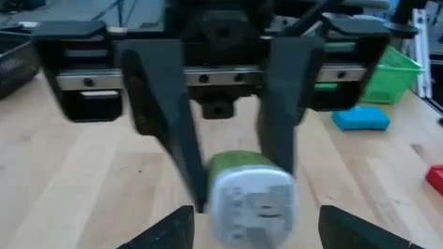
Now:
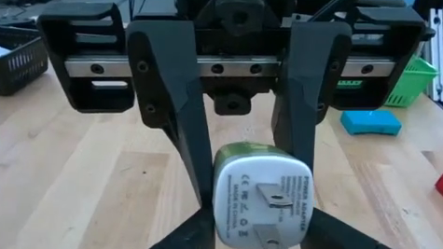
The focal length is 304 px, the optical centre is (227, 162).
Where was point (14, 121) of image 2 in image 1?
[7, 124]
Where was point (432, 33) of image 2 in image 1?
[416, 31]
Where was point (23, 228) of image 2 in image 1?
[21, 228]
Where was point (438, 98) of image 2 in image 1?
[424, 95]
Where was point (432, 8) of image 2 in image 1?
[415, 9]
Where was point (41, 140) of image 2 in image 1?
[35, 142]
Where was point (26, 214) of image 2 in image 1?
[23, 214]
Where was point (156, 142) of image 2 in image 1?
[151, 141]
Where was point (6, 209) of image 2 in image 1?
[3, 210]
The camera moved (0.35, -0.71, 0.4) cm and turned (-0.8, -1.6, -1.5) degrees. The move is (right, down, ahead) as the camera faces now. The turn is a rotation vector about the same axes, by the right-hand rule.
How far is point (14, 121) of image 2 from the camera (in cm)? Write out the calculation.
In image 1: (7, 124)
Lens distortion: small
Without the rotation = (7, 124) rotated by (0.8, 1.6, 1.5) degrees = (20, 115)
Disparity in x = 20 - 14 = 6 px, too small to triangulate
Depth by eye ≈ 32.7 cm
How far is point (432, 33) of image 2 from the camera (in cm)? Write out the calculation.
In image 1: (416, 31)
Lens distortion: small
Without the rotation = (416, 31) rotated by (0.8, 1.6, 1.5) degrees = (433, 29)
Disparity in y = 29 - 33 = -4 px, too small to triangulate
Depth by eye ≈ 44.8 cm
